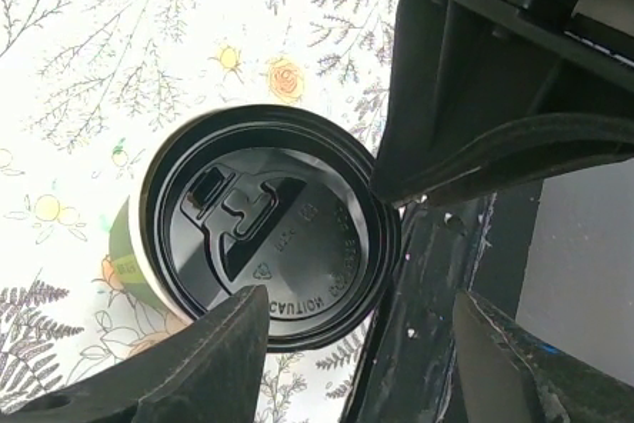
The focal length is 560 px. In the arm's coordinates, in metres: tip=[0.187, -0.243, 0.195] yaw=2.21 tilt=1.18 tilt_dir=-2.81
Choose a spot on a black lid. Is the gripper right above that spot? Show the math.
Black lid: pixel (260, 199)
Where the gripper would land: (165, 323)
Gap right in the image ≈ 0.000 m
Gap up in the image ≈ 0.042 m
Image right, in the arm's axes = (cos(yaw), sin(yaw)) = (cos(2.21), sin(2.21)) = (-0.597, 0.803)
Image up, in the arm's axes = (-sin(yaw), cos(yaw)) = (-0.803, -0.597)
Move = gap right · image right + gap up · image up = 0.000 · (-0.597, 0.803) + 0.042 · (-0.803, -0.597) = (-0.034, -0.025) m
Target = tip + move = (0.187, -0.243) + (-0.034, -0.025) = (0.153, -0.268) m
Distance to move = √((-0.034)² + (-0.025)²) = 0.042 m
Lined up (within 0.02 m)? 0.042 ≥ 0.02, so no
